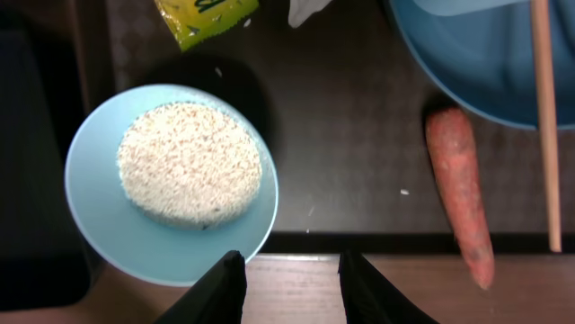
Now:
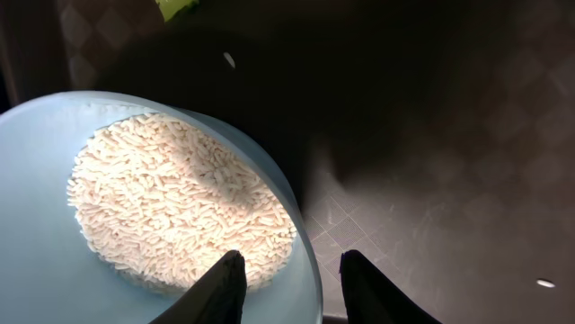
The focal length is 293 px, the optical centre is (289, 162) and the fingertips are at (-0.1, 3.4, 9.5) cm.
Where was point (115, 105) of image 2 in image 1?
[153, 98]
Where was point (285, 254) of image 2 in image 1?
[256, 187]
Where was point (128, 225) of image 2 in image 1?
[155, 176]
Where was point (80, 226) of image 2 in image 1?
[121, 180]
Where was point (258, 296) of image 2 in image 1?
[240, 219]
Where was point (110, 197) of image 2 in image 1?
[144, 157]
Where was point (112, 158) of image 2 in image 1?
[149, 131]
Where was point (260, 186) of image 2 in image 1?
[240, 142]
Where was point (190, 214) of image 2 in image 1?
[197, 163]
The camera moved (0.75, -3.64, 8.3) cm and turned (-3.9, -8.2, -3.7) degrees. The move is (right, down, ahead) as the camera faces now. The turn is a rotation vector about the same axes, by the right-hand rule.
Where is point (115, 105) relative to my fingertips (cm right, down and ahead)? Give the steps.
Same point in image 1: (153, 98)
Lens distortion: small
With the camera's turn undone = (153, 98) rotated by (3.9, 8.2, 3.7) degrees = (204, 74)
Disparity in x = 204 − 115 = 89 px
Pixels from centre = 204 − 289 = -85 px
Depth = (focal length × move right − pixels from centre × move ahead) ÷ disparity = (293 × 0.75 − (-85) × 8.3) ÷ 89 = (219.75 − (-705.5)) ÷ 89 = 925.25 ÷ 89 = 10.4 cm
Right of the camera = (x − centre x) × depth ÷ focal length = (115 − 289) × 10.4 ÷ 293 = -6.2 cm
Down from the camera = (y − centre y) × depth ÷ focal length = (105 − 162) × 10.4 ÷ 293 = -2.0 cm
Offset = (right, down, depth) − fingertips = (-6.2, -2.0, 10.4) − (-0.1, 3.4, 9.5) = (-6.1, -5.4, 0.9) cm
Between the fingers? no
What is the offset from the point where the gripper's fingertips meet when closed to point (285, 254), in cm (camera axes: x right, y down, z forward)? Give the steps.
Same point in image 1: (256, 187)
Lens distortion: small
With the camera's turn undone = (256, 187) rotated by (3.9, 8.2, 3.7) degrees = (297, 166)
Disparity in y = 166 − 254 = -88 px
Pixels from centre = 166 − 162 = 4 px
Depth = (focal length × move down − pixels from centre × move ahead) ÷ disparity = (293 × (-3.64) − 4 × 8.3) ÷ (-88) = (-1066.52 − 33.2) ÷ (-88) = -1099.72 ÷ (-88) = 12.5 cm
Right of the camera = (x − centre x) × depth ÷ focal length = (285 − 289) × 12.5 ÷ 293 = -0.2 cm
Down from the camera = (y − centre y) × depth ÷ focal length = (254 − 162) × 12.5 ÷ 293 = 3.9 cm
Offset = (right, down, depth) − fingertips = (-0.2, 3.9, 12.5) − (-0.1, 3.4, 9.5) = (-0.1, 0.5, 3.0) cm
Between the fingers? no
